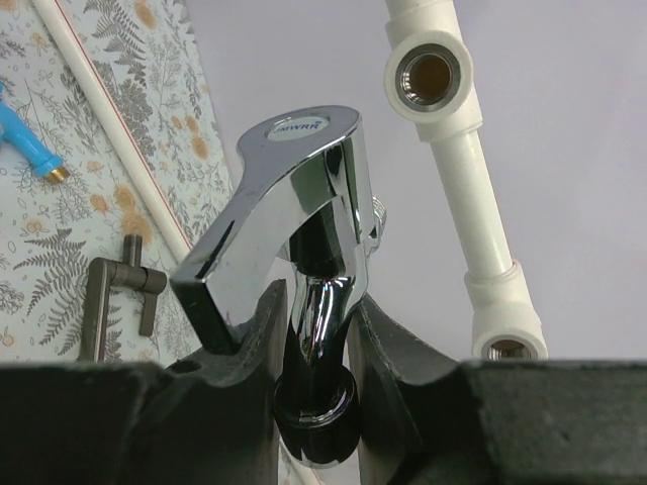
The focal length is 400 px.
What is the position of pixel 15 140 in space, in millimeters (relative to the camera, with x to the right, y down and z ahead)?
(-285, -96, 364)

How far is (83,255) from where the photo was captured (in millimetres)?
413

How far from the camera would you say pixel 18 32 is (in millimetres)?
413

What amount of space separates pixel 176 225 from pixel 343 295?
18.63 inches

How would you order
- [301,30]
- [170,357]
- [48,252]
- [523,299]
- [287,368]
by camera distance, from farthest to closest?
[301,30]
[170,357]
[48,252]
[523,299]
[287,368]

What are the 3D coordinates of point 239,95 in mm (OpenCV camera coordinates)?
(-147, -264, 702)

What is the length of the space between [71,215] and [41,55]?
0.602 ft

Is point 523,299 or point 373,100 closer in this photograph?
point 523,299

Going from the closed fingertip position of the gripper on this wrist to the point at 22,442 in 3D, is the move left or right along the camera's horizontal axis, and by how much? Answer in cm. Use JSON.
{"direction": "left", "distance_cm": 2.1}

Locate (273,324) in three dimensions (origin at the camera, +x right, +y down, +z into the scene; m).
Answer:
(-0.012, 0.021, 0.101)

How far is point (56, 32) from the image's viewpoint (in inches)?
17.73

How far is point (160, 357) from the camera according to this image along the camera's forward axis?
0.469m

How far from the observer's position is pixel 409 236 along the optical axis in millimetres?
614

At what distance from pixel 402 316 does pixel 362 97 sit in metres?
0.353

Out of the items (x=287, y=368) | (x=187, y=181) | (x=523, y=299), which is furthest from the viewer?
(x=187, y=181)

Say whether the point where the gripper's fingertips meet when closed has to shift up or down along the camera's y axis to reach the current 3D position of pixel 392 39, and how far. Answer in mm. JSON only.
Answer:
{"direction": "up", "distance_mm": 119}

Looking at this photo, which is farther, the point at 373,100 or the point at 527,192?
the point at 373,100

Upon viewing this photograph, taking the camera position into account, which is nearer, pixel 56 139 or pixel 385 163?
pixel 56 139

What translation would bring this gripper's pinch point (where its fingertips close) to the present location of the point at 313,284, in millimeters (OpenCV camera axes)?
(0, -6, -38)

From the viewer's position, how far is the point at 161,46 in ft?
2.055

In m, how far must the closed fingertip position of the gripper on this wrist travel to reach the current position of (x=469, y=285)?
0.121

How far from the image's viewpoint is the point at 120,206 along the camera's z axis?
0.475 metres

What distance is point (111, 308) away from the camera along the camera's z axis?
427 mm

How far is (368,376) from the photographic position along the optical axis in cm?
8.3

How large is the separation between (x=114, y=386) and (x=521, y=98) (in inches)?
24.62

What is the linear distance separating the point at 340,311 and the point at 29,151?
396mm

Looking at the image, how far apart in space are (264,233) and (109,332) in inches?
15.93
